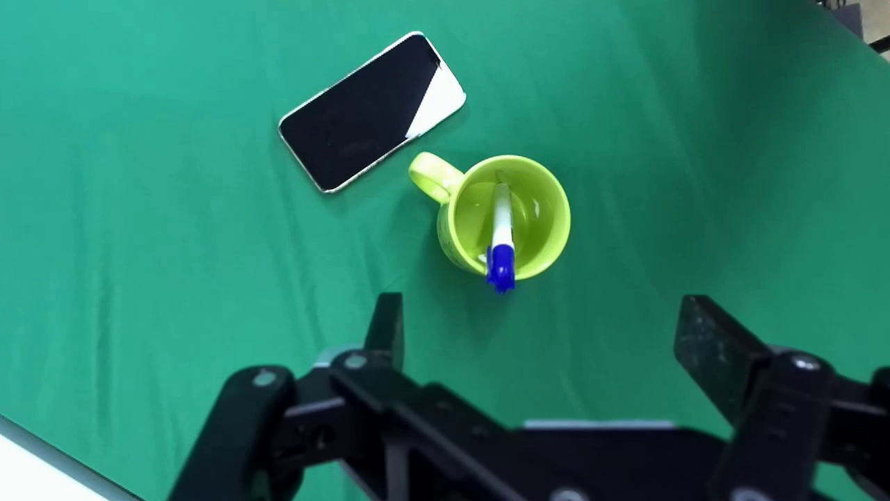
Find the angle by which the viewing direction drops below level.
about 83 deg

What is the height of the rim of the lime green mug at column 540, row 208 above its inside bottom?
about 92 millimetres

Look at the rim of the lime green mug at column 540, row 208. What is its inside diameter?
about 80 millimetres

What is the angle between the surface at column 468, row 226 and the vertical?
about 89 deg

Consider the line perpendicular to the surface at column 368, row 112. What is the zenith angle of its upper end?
about 0 deg

